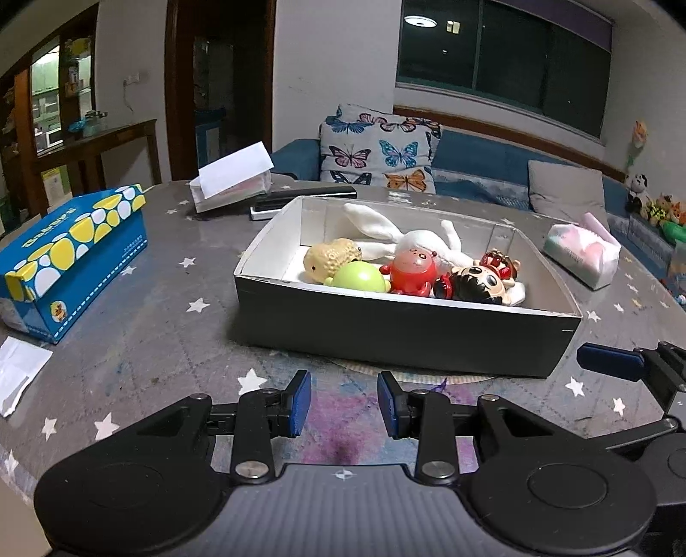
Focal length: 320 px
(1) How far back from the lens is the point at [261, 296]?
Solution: 9.0 inches
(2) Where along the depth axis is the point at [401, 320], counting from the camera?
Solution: 8.8 inches
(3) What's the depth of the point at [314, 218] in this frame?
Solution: 15.0 inches
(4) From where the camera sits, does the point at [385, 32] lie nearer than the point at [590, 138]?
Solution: yes
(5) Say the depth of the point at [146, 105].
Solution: 67.9 inches
